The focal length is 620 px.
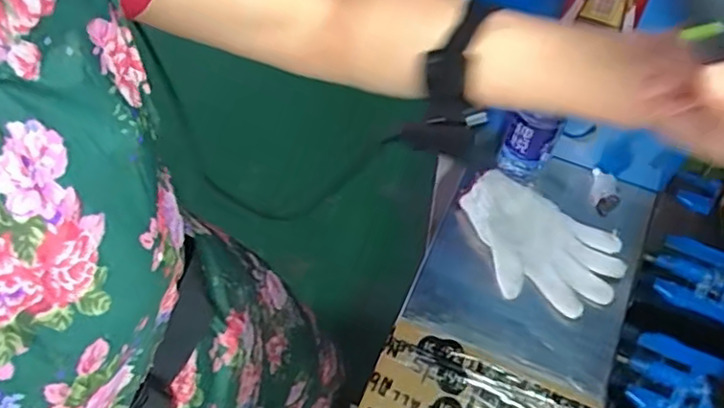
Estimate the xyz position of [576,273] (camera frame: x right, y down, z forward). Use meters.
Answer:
(0.249, 0.081, 0.725)

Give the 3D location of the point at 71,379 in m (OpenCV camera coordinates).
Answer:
(-0.124, 0.075, 0.266)

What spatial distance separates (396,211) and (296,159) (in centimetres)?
77.3

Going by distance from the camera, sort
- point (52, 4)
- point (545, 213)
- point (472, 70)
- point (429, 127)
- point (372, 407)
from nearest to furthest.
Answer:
point (52, 4) < point (472, 70) < point (429, 127) < point (372, 407) < point (545, 213)

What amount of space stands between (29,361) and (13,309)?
25mm

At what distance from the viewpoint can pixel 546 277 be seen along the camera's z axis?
28.70 inches

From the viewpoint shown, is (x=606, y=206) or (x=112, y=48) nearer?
(x=112, y=48)

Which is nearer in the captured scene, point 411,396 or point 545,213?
point 411,396

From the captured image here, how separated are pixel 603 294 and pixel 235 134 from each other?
44.9cm

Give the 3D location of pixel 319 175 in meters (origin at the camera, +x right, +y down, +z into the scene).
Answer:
(-0.044, -0.029, 0.639)

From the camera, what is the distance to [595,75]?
1.202 feet

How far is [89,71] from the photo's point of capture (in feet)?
0.824

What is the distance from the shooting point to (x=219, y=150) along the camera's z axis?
663 millimetres

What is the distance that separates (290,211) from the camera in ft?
2.171

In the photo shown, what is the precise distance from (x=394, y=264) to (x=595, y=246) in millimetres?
699

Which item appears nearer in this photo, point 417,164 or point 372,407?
point 372,407

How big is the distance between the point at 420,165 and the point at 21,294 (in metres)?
1.166

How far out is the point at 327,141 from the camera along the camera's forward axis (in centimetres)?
62.4

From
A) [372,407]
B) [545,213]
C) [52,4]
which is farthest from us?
[545,213]

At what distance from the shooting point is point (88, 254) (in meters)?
0.255

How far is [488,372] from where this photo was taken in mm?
679

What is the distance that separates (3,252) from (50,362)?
0.177 ft

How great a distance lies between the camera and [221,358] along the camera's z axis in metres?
0.460
